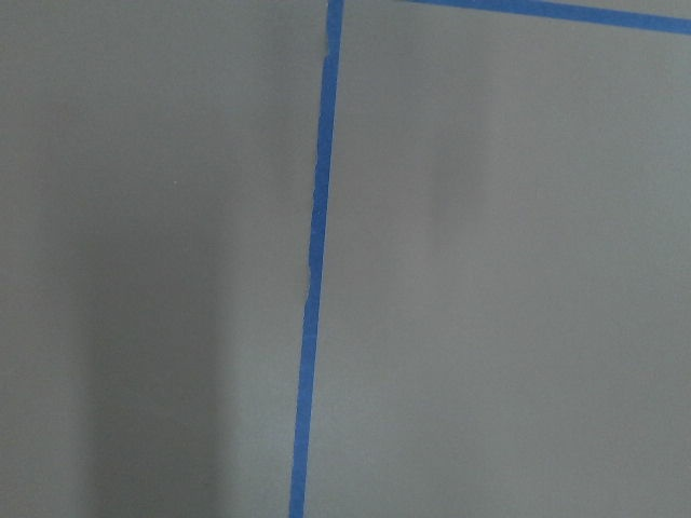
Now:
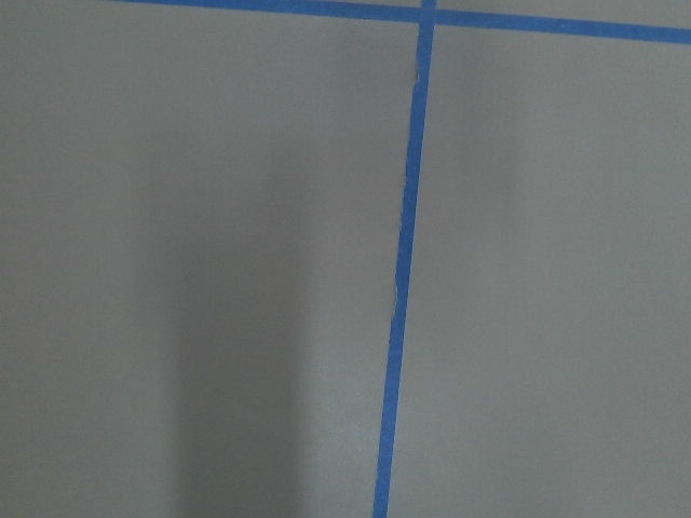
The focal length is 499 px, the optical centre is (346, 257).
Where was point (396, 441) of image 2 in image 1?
[312, 427]
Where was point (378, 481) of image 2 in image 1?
[294, 469]
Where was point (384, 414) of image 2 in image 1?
[300, 401]
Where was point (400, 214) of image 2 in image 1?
[311, 193]
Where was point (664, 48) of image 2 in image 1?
[572, 26]
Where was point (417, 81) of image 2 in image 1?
[327, 54]
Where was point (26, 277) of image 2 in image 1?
out of view
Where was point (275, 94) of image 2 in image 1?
[175, 64]
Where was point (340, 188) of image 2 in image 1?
[248, 166]
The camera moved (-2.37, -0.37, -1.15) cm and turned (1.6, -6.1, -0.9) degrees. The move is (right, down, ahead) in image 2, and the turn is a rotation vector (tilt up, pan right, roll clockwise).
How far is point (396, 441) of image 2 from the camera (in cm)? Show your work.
Same point in image 1: (312, 427)
Lens distortion: small
With the camera's turn undone = (312, 427) rotated by (-1.6, 6.1, 0.9) degrees = (362, 442)
Disparity in x = 362 - 396 = -34 px
Pixels from centre = 362 - 346 = 16 px
Depth = (focal length * move right - pixels from centre * move ahead) / disparity = (499 * (-2.37) - 16 * (-1.15)) / (-34) = (-1182.63 - (-18.4)) / (-34) = -1164.23 / (-34) = 34.2 cm
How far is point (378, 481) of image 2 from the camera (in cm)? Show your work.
Same point in image 1: (294, 469)
Lens distortion: small
With the camera's turn undone = (294, 469) rotated by (-1.6, 6.1, 0.9) degrees = (344, 484)
Disparity in x = 344 - 378 = -34 px
Pixels from centre = 344 - 346 = -2 px
Depth = (focal length * move right - pixels from centre * move ahead) / disparity = (499 * (-2.37) - (-2) * (-1.15)) / (-34) = (-1182.63 - 2.3) / (-34) = -1184.93 / (-34) = 34.9 cm
